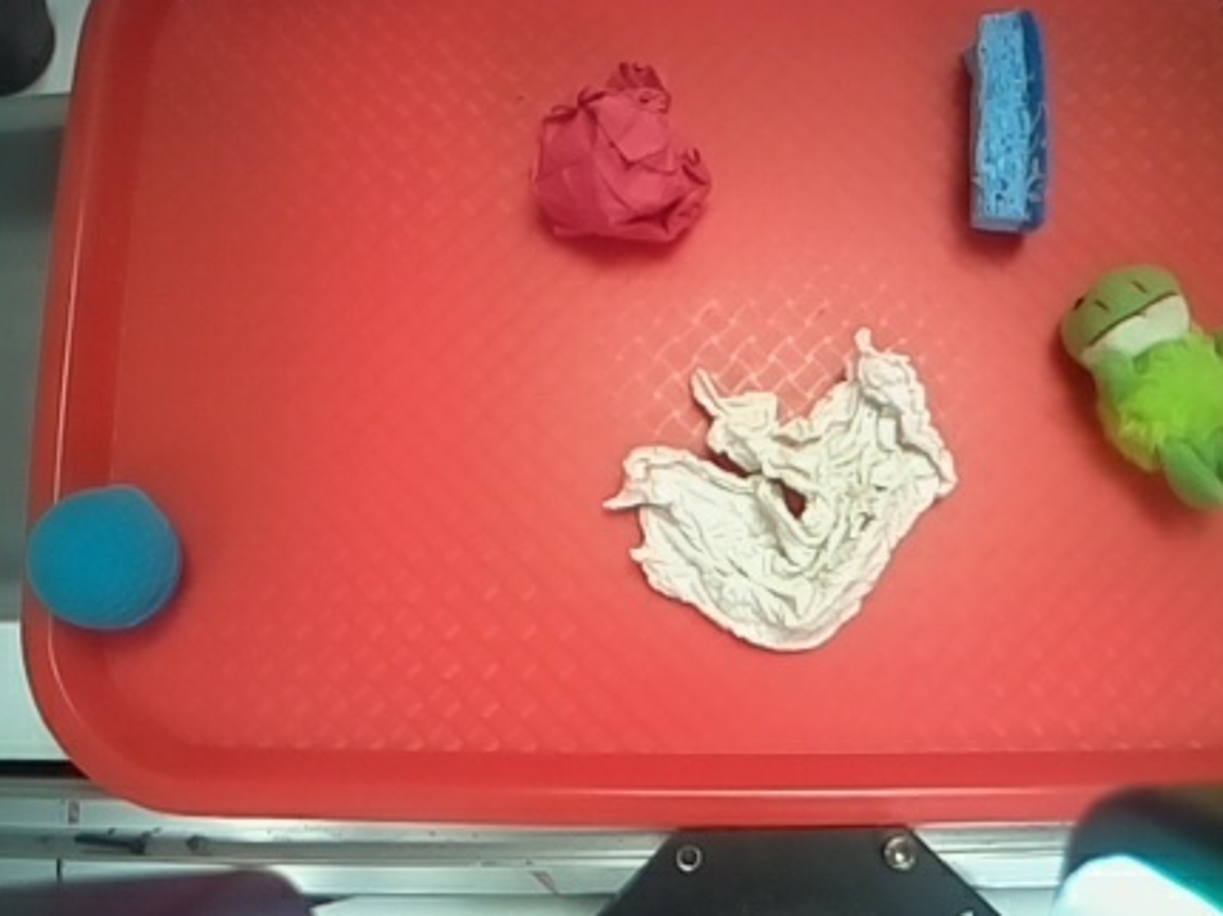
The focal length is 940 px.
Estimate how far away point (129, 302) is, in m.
0.28
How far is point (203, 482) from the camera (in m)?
0.28
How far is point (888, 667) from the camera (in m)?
0.27
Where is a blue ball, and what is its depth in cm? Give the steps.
Position in the image: (109, 561)
Endpoints: (31, 568), (181, 551)
Apparent size = √((181 − 31)² + (568 − 551)²) = 151 px
Actual size ≈ 3.9 cm
Depth = focal length × actual size / apparent size = 940 × 3.9 / 151 = 24.3 cm
